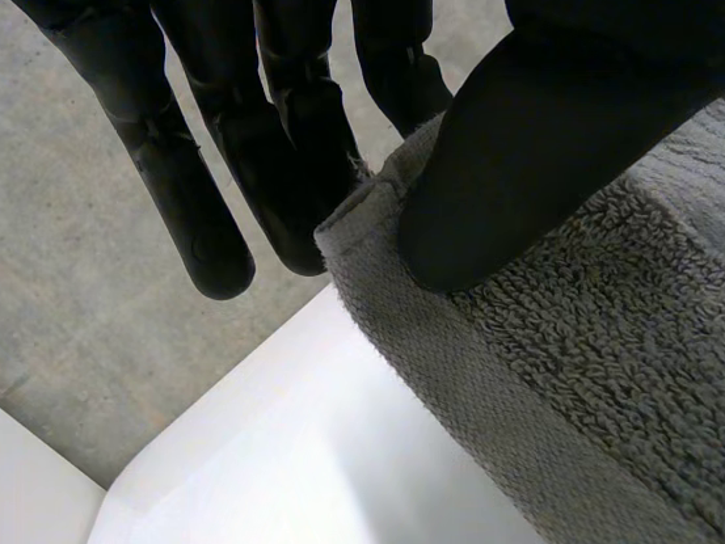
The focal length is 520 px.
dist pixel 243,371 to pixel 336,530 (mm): 311
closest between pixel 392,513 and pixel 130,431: pixel 392,513
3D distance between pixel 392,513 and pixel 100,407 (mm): 421
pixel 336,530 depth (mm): 248
